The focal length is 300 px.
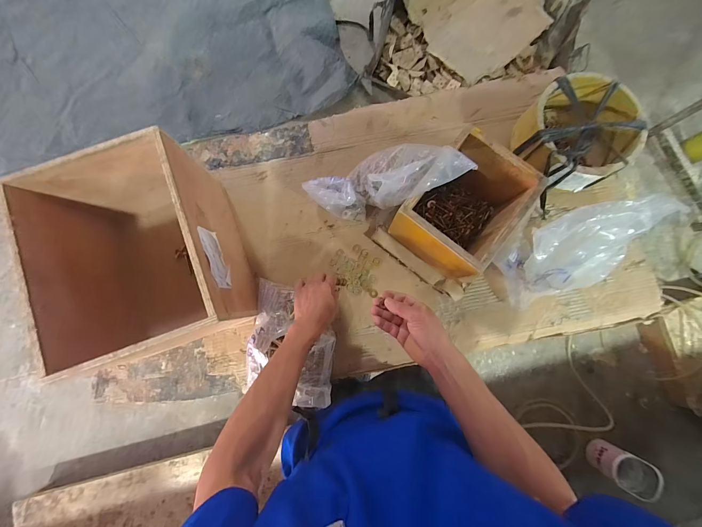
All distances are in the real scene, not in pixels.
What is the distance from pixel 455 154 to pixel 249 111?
52.61 inches

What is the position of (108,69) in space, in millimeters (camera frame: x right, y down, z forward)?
(-1208, -966, 1505)

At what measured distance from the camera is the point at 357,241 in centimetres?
68.5

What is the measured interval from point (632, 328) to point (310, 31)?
6.731 feet

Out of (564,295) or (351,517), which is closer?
(351,517)

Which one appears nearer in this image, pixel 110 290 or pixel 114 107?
pixel 110 290

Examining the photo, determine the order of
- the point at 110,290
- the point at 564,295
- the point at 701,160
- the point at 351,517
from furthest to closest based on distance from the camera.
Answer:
the point at 701,160 → the point at 564,295 → the point at 110,290 → the point at 351,517

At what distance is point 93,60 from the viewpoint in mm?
1521

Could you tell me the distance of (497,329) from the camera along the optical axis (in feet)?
2.169

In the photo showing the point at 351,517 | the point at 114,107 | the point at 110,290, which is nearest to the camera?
the point at 351,517

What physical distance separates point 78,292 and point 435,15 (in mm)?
1662

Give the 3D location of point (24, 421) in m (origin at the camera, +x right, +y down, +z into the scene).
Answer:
(-1.408, 0.683, 1.304)

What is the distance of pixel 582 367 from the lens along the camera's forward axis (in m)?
1.389

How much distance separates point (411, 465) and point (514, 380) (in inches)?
50.84

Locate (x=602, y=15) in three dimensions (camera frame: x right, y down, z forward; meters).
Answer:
(1.252, -1.233, 1.503)

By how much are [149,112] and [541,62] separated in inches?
73.89

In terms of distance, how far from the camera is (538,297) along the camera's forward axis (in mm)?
645

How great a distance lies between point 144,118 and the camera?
1460 mm

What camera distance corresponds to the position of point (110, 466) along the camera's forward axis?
132.8 centimetres

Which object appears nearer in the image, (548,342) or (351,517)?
(351,517)

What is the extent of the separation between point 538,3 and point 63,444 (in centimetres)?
276.6

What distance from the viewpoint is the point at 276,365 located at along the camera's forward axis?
0.485 metres

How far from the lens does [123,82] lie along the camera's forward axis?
1.491m
